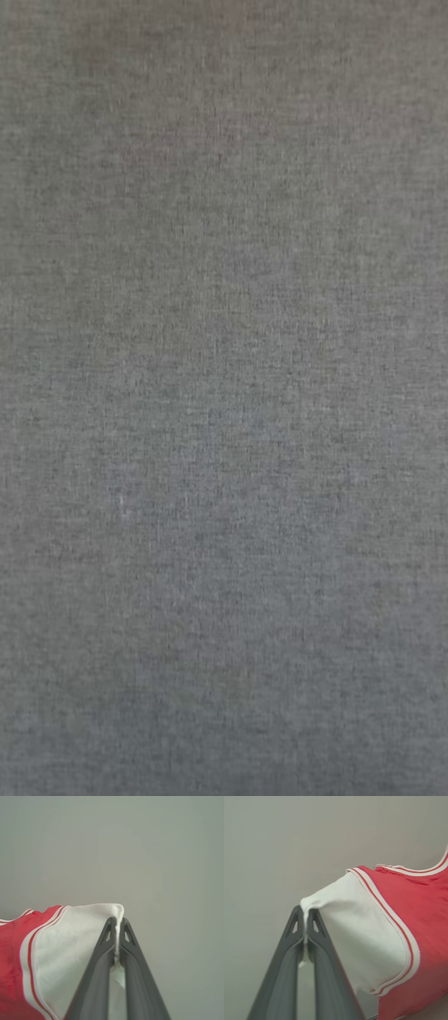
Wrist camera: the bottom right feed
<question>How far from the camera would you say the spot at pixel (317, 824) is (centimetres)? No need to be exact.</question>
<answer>The spot at pixel (317, 824) has a depth from the camera of 30 centimetres.</answer>
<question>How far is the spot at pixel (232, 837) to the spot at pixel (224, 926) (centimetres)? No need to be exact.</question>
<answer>The distance separating the spot at pixel (232, 837) and the spot at pixel (224, 926) is roughly 17 centimetres.</answer>
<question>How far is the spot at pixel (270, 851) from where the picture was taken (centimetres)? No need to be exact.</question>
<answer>In this image, the depth of the spot at pixel (270, 851) is roughly 28 centimetres.</answer>
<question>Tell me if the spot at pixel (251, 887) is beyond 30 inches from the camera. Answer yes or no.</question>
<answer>no</answer>
